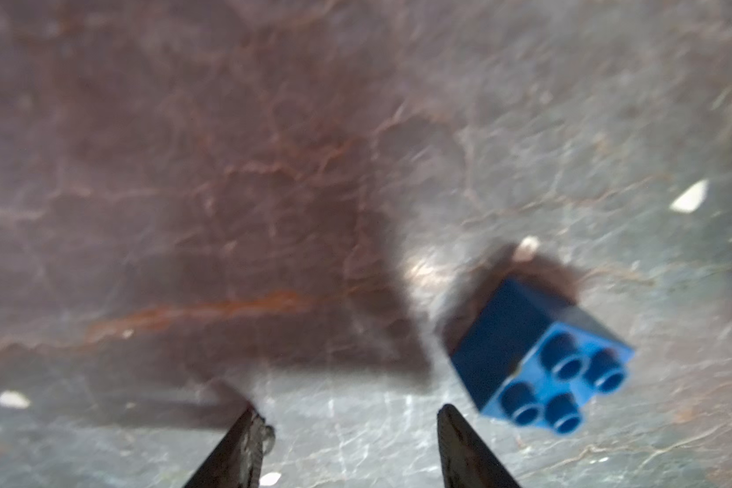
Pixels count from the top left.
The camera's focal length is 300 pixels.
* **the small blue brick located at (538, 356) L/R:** right
